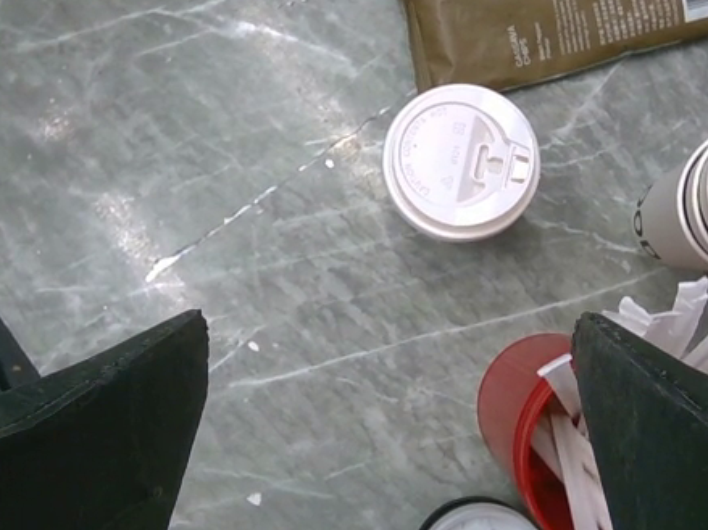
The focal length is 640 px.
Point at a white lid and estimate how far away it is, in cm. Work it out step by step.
Location: (460, 149)
Endpoints: (462, 84), (462, 240)
Size in the image = 240 - 84 = 156 px
Real size ≈ 8.8 cm
Distance = focal length × real size / size in the image = 640 × 8.8 / 156 = 36.1 cm
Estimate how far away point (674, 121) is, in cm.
47.8
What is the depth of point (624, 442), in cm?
11.4
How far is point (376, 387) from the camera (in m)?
0.454
